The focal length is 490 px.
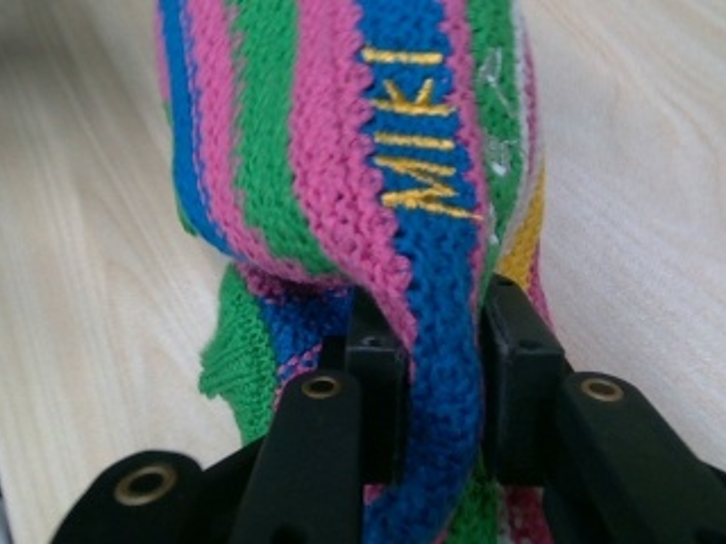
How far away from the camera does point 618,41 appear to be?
16.5 cm

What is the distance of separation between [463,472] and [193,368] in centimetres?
12.2

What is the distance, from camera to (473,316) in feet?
0.25

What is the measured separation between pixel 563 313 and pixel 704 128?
0.241ft

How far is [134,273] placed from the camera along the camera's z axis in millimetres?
193

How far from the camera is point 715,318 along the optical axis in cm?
13.0

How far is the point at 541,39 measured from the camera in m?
0.17

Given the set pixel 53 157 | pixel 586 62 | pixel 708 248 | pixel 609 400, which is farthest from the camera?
pixel 53 157

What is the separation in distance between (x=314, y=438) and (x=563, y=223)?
0.392 feet

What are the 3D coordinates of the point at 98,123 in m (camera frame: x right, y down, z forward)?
(-0.119, -0.067, 0.226)

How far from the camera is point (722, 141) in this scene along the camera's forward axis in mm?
144

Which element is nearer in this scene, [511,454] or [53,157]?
[511,454]

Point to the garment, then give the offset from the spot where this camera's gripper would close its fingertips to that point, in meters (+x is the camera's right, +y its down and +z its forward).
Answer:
[380, 171], offset (-0.011, -0.022, -0.035)

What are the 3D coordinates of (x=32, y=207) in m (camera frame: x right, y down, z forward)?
(-0.144, -0.028, 0.220)

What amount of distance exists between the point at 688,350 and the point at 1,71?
1.075 feet

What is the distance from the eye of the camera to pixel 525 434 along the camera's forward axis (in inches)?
2.83

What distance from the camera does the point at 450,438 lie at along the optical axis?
7.4cm

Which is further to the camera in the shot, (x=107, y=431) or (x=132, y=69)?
(x=132, y=69)
